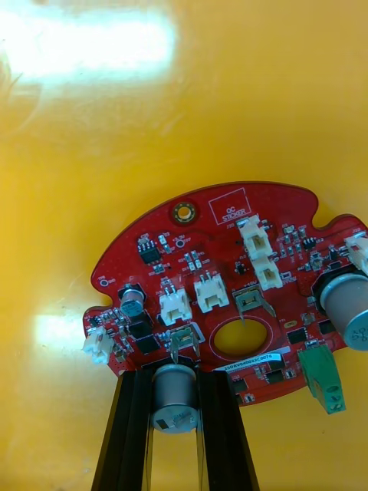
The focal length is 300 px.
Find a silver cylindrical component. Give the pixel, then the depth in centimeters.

175,394, 9cm

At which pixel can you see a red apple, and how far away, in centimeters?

Not visible.

